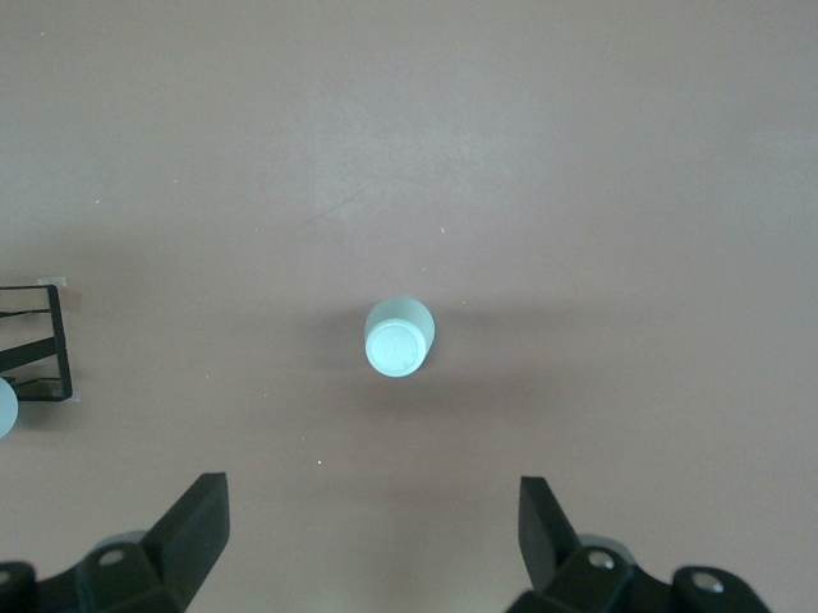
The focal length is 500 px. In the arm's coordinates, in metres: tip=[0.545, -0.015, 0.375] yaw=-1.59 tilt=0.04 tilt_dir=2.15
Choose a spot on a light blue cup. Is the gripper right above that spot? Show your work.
Light blue cup: pixel (399, 331)
Spot straight below the gripper: (407, 329)
Gap right in the image ≈ -0.008 m
Gap up in the image ≈ -0.001 m
Image right, in the arm's axes = (cos(yaw), sin(yaw)) = (cos(-1.59), sin(-1.59)) = (-0.019, -1.000)
Image up, in the arm's axes = (-sin(yaw), cos(yaw)) = (1.000, -0.019)
Move = gap right · image right + gap up · image up = -0.008 · (-0.019, -1.000) + (-0.001) · (1.000, -0.019) = (-0.001, 0.008) m
New position = tip + move = (0.545, -0.015) + (-0.001, 0.008) = (0.544, -0.007) m
Distance to move = √((-0.001)² + 0.008²) = 0.008 m
Lined up (within 0.02 m)? 0.008 < 0.02, so yes
